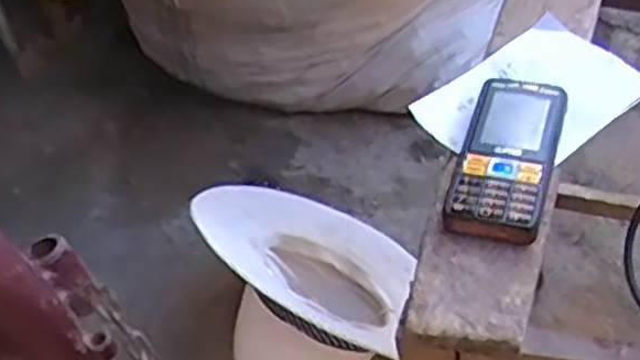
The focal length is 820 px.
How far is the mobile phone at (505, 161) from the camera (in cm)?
52.1
